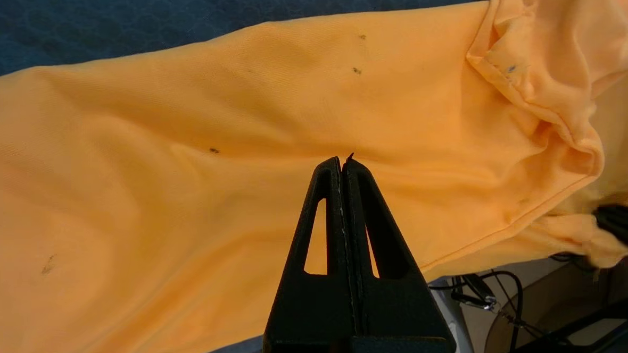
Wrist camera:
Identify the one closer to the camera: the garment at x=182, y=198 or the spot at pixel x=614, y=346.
garment at x=182, y=198
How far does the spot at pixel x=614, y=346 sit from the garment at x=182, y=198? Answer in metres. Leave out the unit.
0.454
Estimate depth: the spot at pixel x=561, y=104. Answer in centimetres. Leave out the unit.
17.9
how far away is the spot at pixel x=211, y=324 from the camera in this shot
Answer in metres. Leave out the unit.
0.152
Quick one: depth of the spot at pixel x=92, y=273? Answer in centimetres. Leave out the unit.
12.5
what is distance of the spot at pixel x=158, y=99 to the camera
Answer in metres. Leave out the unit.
0.123
